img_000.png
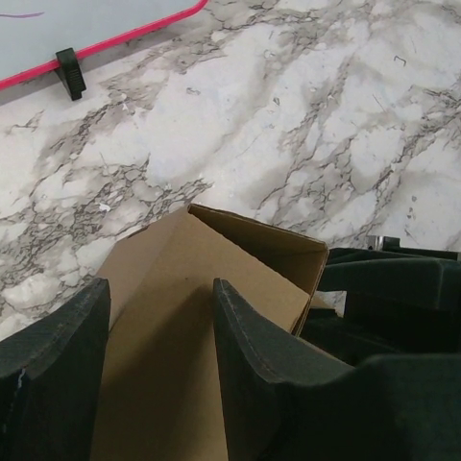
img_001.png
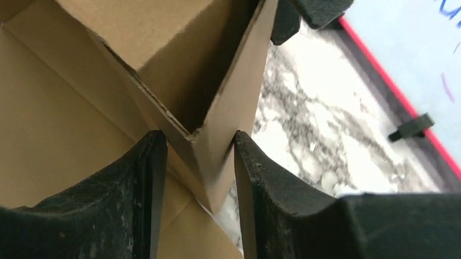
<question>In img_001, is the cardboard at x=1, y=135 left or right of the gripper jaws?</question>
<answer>left</answer>
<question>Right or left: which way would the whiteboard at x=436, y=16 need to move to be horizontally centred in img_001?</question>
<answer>left</answer>
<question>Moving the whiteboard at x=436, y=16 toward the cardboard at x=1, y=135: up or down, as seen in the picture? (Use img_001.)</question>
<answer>down</answer>
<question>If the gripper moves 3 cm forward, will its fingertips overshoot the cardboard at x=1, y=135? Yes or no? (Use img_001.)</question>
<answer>no</answer>
